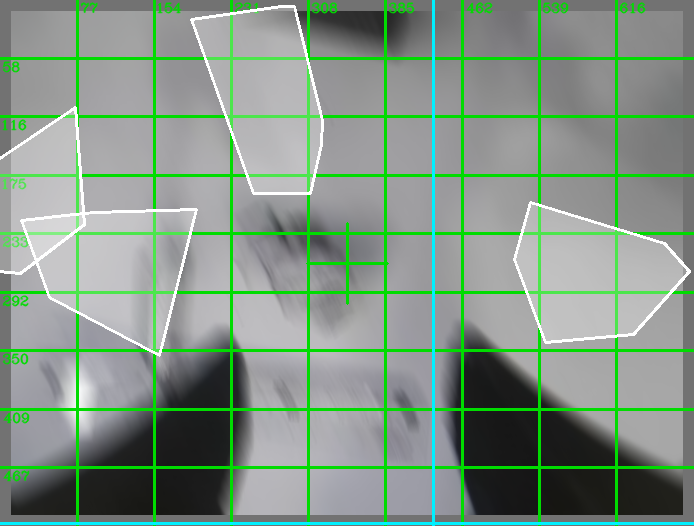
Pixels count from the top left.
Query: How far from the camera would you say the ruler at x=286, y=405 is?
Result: 0.22 m
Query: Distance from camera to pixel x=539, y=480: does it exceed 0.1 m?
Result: No
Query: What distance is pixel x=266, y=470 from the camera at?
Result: 0.23 m
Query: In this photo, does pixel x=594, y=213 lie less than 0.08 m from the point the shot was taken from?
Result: No
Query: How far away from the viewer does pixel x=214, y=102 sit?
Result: 0.21 m
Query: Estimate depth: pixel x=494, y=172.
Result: 0.20 m
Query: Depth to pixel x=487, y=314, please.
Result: 0.20 m
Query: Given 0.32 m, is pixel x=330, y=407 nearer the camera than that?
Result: Yes
